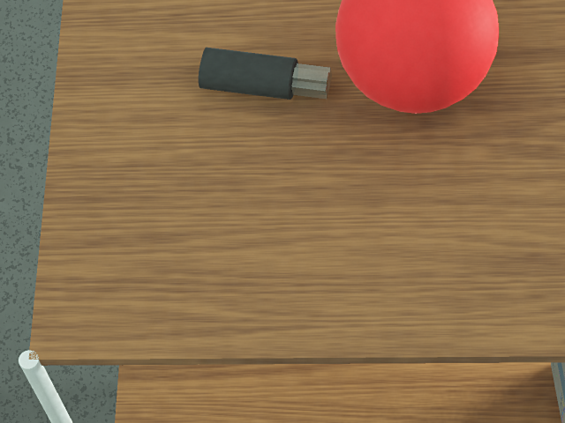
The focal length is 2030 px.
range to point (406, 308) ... 81.2 cm
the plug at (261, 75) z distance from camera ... 85.2 cm
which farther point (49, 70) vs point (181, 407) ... point (49, 70)
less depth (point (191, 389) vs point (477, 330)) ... point (477, 330)
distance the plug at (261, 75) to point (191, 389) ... 21.9 cm
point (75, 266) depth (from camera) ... 83.5 cm
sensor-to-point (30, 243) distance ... 149.2 cm
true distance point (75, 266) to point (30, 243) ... 66.5 cm
